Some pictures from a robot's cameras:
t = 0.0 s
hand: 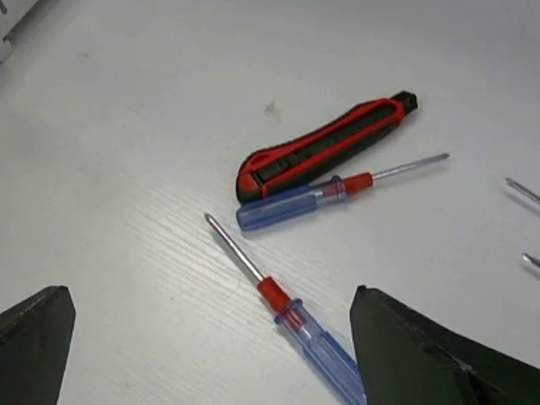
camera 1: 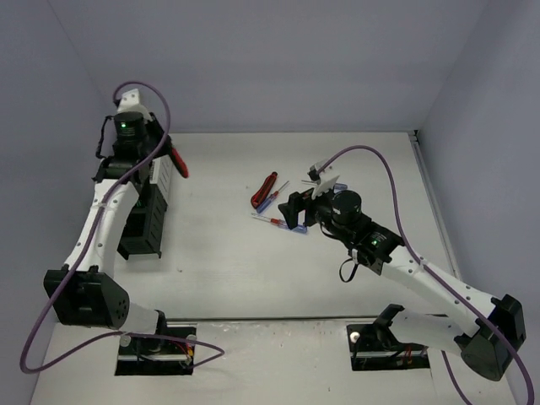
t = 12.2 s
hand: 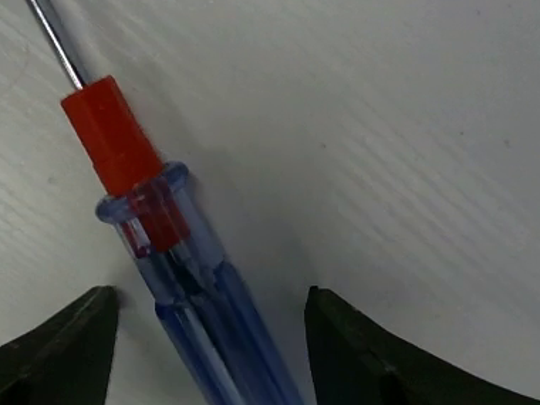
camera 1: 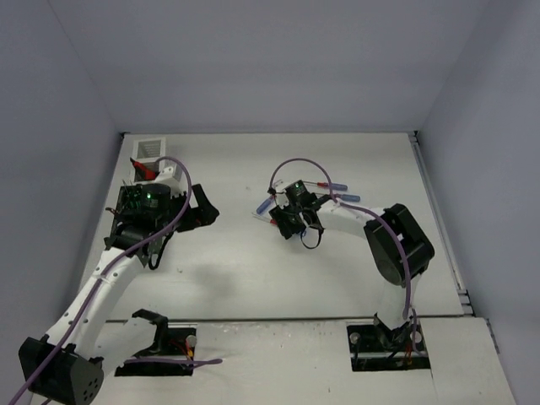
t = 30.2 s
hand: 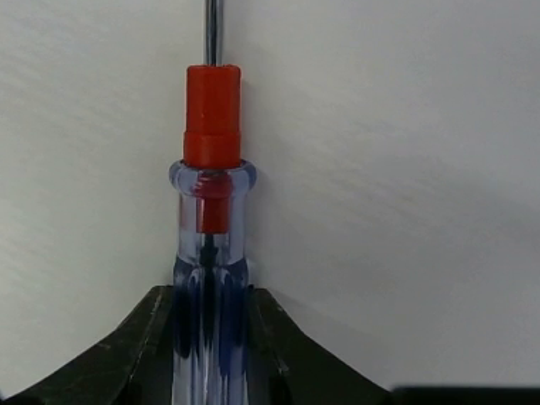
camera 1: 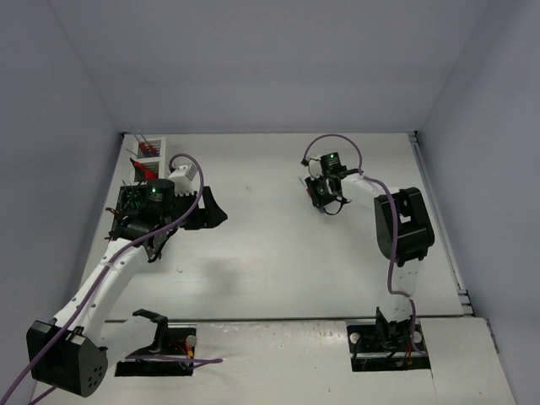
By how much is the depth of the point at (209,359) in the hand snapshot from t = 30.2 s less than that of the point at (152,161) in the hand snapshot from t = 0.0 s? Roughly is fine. 32 cm
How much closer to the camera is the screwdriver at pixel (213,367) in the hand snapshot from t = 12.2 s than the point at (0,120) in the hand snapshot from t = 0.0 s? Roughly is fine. 35 cm
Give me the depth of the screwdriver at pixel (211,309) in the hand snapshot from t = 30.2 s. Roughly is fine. around 13 cm
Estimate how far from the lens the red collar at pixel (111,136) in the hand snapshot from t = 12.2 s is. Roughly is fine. around 12 cm
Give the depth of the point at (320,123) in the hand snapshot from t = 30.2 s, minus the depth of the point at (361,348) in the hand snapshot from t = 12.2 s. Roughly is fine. 4 cm
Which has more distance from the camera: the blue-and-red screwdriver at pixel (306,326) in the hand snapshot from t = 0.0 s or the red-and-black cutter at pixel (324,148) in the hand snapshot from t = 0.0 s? the red-and-black cutter
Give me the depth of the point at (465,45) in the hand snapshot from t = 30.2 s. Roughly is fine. around 14 cm
